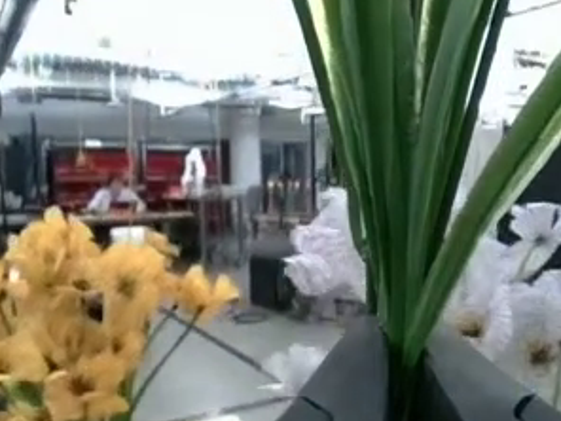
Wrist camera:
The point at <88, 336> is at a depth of 0.30 metres.
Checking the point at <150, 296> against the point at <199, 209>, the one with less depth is the point at <150, 296>.
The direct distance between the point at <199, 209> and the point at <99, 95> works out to 1.10 metres.
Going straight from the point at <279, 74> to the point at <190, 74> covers 0.70 metres.
